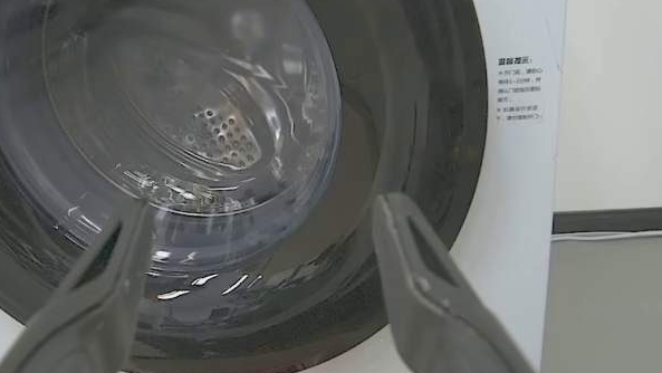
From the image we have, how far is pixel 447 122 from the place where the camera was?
0.348m

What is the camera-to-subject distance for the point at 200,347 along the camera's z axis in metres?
0.466

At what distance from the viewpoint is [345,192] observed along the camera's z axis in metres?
0.387

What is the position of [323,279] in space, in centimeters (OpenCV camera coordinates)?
(-0.6, 6.8, 41.9)

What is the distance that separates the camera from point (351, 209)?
391 millimetres

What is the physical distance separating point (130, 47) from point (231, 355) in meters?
0.267

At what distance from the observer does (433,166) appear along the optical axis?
36.4cm

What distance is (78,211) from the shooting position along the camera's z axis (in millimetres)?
466

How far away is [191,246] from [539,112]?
0.279m

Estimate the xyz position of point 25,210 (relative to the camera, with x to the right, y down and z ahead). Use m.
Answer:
(-0.266, 0.023, 0.454)

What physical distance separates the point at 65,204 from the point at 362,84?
0.957 ft

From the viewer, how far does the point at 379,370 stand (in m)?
0.523

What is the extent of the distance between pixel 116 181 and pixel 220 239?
4.46 inches

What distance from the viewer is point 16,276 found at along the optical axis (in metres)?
0.456

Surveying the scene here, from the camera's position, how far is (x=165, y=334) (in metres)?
0.464

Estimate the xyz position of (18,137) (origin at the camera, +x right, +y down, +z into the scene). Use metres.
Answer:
(-0.270, -0.040, 0.444)
